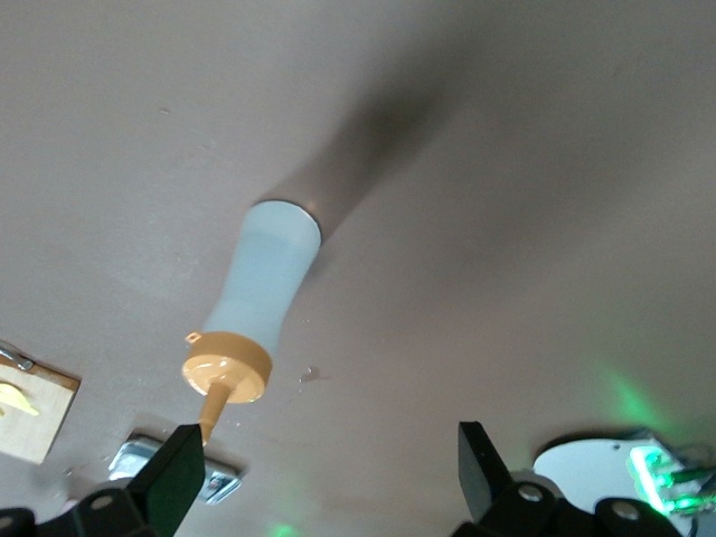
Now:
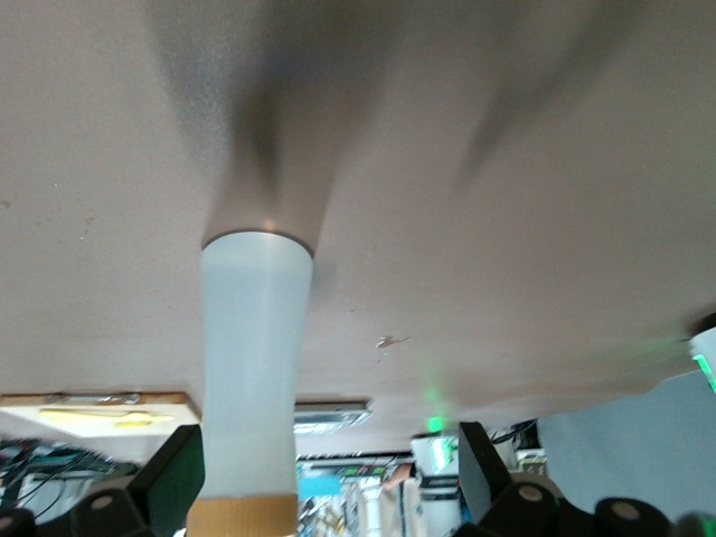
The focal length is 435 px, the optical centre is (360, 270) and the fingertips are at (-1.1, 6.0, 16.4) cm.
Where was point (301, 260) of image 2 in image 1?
[314, 245]
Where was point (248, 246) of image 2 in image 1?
[291, 214]
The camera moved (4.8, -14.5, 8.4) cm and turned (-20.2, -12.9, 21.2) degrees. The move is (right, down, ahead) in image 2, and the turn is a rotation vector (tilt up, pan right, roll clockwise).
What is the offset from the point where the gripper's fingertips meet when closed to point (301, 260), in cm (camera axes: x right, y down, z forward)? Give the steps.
In image 1: (314, 245)
Lens distortion: small
Corrected for the turn = (314, 245) rotated by (20.2, 12.9, -21.2) degrees = (375, 86)
Shift in y = 86 − 260 = -174 px
Pixels from centre = 86 − 270 = -184 px
Depth = (focal length × move down − pixels from centre × move ahead) / shift = (435 × (-14.5) − (-184) × 8.4) / (-174) = (-6307.5 − (-1545.6)) / (-174) = -4761.9 / (-174) = 27.4 cm
Right of the camera = (x − centre x) × depth / focal length = (301 − 360) × 27.4 / 435 = -3.7 cm
Down from the camera = (y − centre y) × depth / focal length = (260 − 270) × 27.4 / 435 = -0.6 cm
From the fingertips = (right, down, depth) − fingertips = (-3.7, -0.6, 27.4) − (-1.1, 6.0, 16.4) = (-2.6, -6.6, 11.0) cm
Between the fingers? no
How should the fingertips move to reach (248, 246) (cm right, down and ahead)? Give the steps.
In image 1: (291, 214)
Lens distortion: small
Corrected for the turn = (291, 214) rotated by (20.2, 12.9, -21.2) degrees = (339, 63)
Shift in y = 63 − 246 = -183 px
Pixels from centre = 63 − 270 = -207 px
Depth = (focal length × move down − pixels from centre × move ahead) / shift = (435 × (-14.5) − (-207) × 8.4) / (-183) = (-6307.5 − (-1738.8)) / (-183) = -4568.7 / (-183) = 25.0 cm
Right of the camera = (x − centre x) × depth / focal length = (248 − 360) × 25.0 / 435 = -6.4 cm
Down from the camera = (y − centre y) × depth / focal length = (246 − 270) × 25.0 / 435 = -1.4 cm
From the fingertips = (right, down, depth) − fingertips = (-6.4, -1.4, 25.0) − (-1.1, 6.0, 16.4) = (-5.3, -7.4, 8.6) cm
Between the fingers? no
